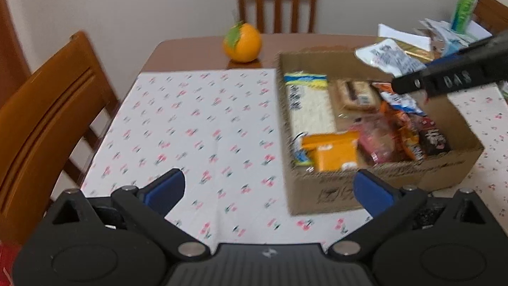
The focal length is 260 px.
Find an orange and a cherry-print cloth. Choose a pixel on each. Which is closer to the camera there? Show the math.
Orange: pixel (241, 43), depth ≈ 49.8 cm
Cherry-print cloth: pixel (210, 124), depth ≈ 39.4 cm
Comparison: 39.4 < 49.8
Answer: cherry-print cloth
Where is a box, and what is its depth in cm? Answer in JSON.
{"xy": [310, 191], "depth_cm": 24.1}
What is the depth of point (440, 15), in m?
1.24
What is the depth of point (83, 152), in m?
0.41
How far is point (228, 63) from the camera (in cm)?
53.6
